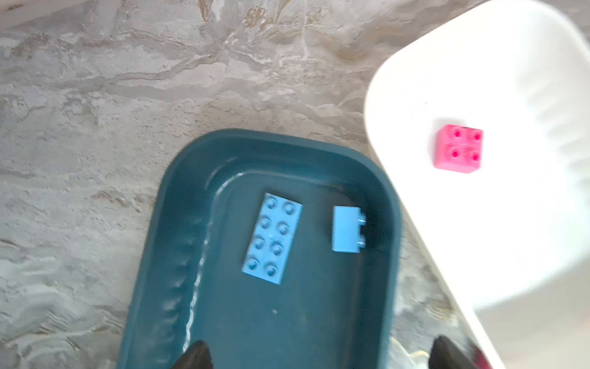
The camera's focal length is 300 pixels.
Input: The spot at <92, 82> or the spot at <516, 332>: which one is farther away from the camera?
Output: The spot at <92, 82>, it's more distant.
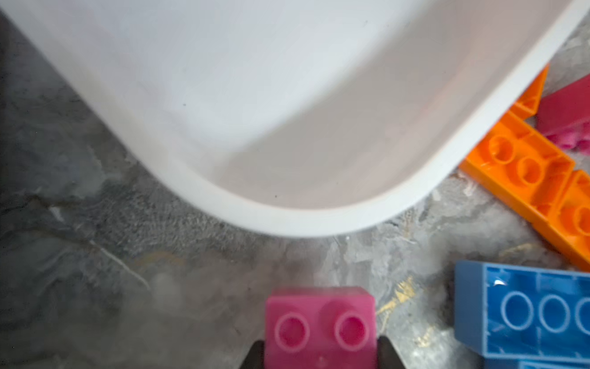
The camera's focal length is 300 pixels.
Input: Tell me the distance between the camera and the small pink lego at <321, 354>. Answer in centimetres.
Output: 8.2cm from the camera.
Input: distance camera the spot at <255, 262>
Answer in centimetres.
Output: Somewhere near 12.7cm.
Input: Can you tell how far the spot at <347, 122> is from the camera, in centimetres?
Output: I'd estimate 13.2cm.
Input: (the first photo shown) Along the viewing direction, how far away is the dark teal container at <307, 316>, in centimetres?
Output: I'd estimate 24.4cm.
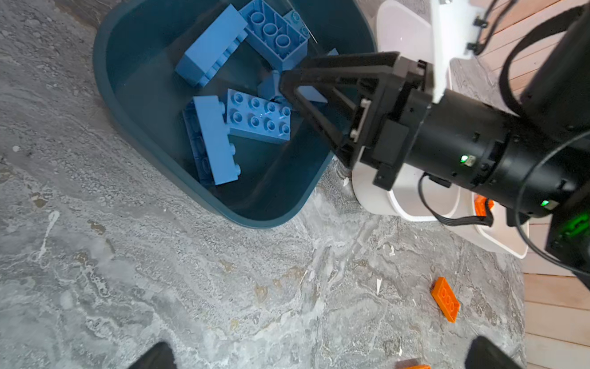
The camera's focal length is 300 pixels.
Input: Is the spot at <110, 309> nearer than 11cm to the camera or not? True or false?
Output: False.
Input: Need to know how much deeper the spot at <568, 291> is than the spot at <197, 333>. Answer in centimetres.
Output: Close to 40.4cm.
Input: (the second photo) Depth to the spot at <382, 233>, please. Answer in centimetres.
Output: About 13.1cm from the camera.
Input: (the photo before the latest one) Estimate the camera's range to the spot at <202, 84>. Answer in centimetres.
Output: Looks like 13.3cm.
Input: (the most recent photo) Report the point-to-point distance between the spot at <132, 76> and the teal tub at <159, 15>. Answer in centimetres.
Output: roughly 4.7cm
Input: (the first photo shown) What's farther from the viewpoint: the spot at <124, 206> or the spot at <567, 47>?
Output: Looks like the spot at <124, 206>.
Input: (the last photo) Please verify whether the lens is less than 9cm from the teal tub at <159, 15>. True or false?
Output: False.
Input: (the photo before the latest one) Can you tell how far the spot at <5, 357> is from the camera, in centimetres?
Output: Close to 11.8cm.
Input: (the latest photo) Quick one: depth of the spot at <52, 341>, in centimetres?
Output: 19.7cm or so.
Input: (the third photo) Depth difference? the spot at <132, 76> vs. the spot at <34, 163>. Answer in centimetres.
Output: The spot at <132, 76> is farther by 3.1cm.
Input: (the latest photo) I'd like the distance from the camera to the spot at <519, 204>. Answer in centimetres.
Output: I'd say 18.8cm.
